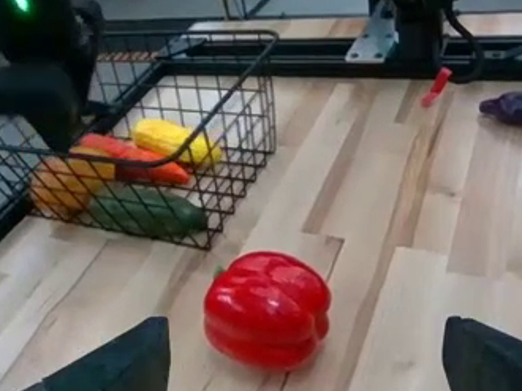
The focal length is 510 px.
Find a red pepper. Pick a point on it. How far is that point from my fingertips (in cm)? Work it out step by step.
Where the fingertips would meet: pixel (309, 338), depth ≈ 11.0 cm
Red pepper: pixel (269, 296), depth ≈ 33.5 cm
Forward = object depth − fingertip depth = 33.5 − 11.0 = 22.5 cm
Right of the fingertips ≈ -0.5 cm
Down from the fingertips ≈ 1.2 cm
Distance = √(forward² + right² + down²) = √(22.5² + (-0.5)² + 1.2²) = 22.5 cm
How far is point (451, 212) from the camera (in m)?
0.450
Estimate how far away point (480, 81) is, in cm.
58.9
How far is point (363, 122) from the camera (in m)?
0.576
